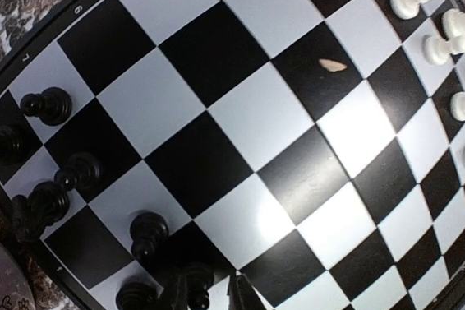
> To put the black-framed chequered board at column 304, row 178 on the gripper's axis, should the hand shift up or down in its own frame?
Move up.
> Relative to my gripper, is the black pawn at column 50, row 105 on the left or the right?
I'd say left.
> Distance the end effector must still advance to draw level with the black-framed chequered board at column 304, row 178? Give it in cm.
Around 3.3 centimetres to go.
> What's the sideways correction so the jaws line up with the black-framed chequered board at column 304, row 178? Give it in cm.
Best guess: 4.0 centimetres right.
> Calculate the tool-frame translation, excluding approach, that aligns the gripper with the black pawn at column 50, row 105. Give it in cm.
You'd move 5.9 centimetres left and 5.9 centimetres up.
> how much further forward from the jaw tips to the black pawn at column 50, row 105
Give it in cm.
About 2.9 centimetres, forward only.
